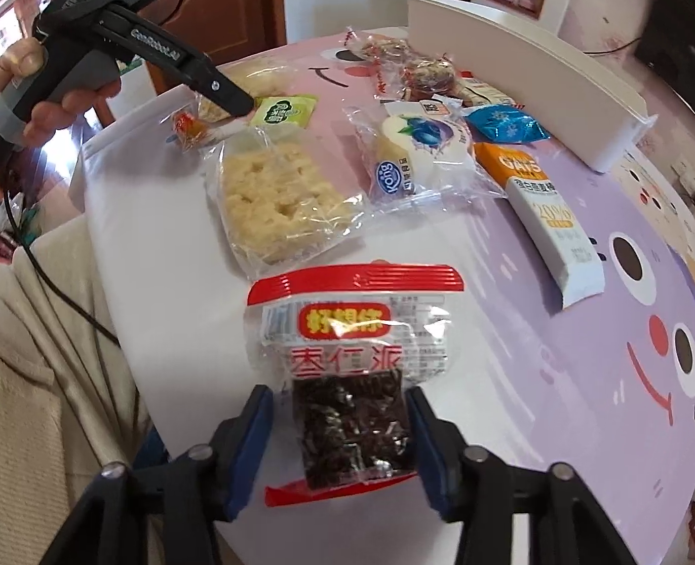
Report the depth difference of pixel (596, 278) with respect to pixel (180, 392). 2.4 cm
Who's closer to the camera, pixel (244, 537) or pixel (302, 173)? pixel (244, 537)
Could you estimate how far pixel (294, 253) is from the camera? 13.1 cm
I need to know which is nearer the camera, pixel (132, 233) or pixel (141, 329). pixel (141, 329)
dist pixel (596, 278) to pixel (244, 537)? 22.6 cm
How far are pixel (302, 173) and pixel (180, 392) from each other? 11.7 cm
